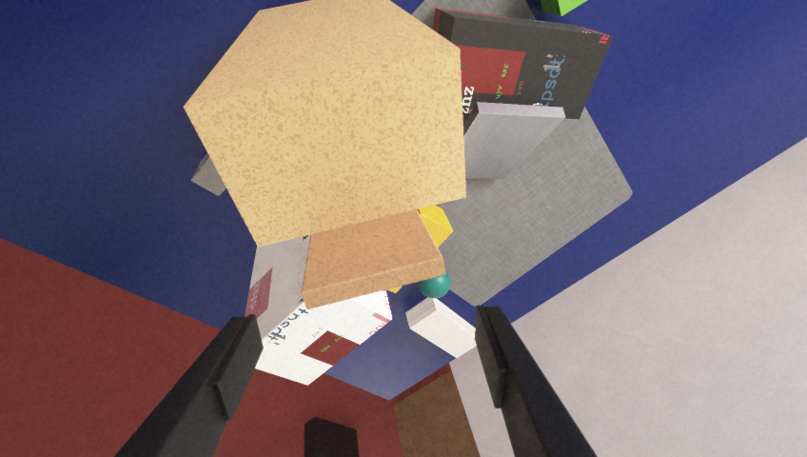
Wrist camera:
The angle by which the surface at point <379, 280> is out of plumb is 76°.
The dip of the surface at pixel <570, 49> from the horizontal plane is 0°.
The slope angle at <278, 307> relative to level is 90°.
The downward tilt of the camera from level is 51°.
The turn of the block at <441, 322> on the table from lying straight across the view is 51°.
